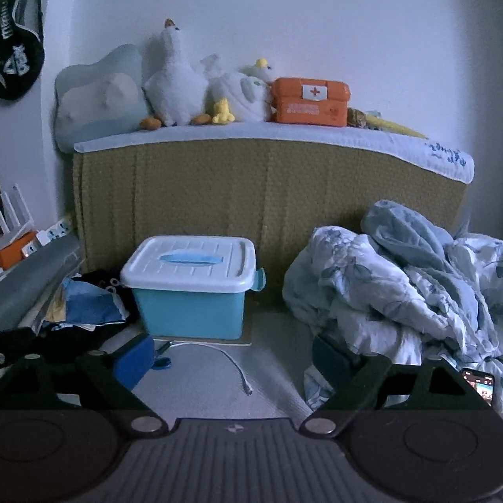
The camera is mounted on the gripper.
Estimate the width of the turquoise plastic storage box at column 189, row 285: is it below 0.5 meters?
Yes.

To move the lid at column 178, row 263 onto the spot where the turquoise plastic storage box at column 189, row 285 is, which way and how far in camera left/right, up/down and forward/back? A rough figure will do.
Right: 0.03 meters / down: 0.04 meters / back: 0.06 meters.

